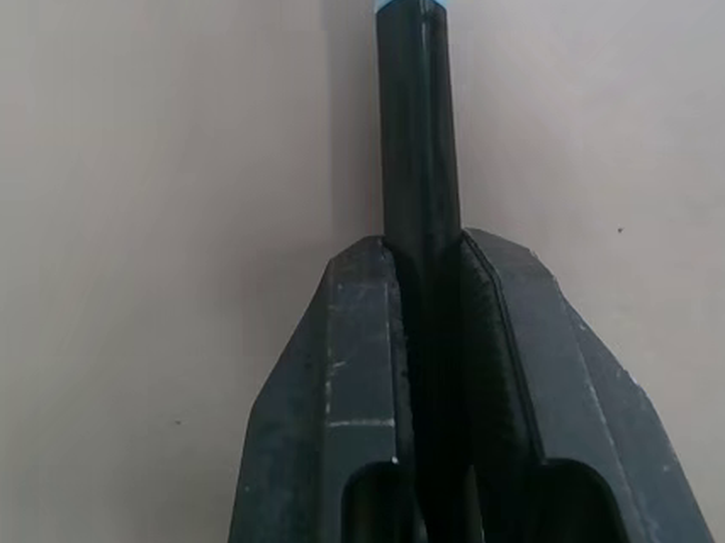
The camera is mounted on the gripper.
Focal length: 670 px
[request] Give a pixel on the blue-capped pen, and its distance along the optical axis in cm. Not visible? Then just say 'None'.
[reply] (418, 104), 9.6cm
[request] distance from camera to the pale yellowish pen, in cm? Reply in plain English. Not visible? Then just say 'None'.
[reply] None
